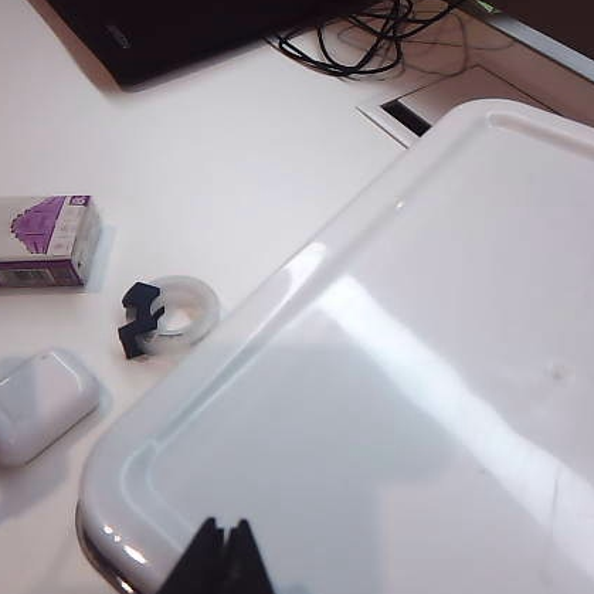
From the camera's view, which way, right or left, would the tape roll need to slide to meet the gripper?
=> Right
Swinging the camera left or right: which one points it more away from the tape roll?
=> Right
If a printed copy of the photo were rotated by 180 degrees twice, where would the purple-and-white box at pixel column 12, row 241 be, left or right?
=> Left
Is the purple-and-white box at pixel column 12, row 241 farther from the right or left edge of the photo?
=> Right
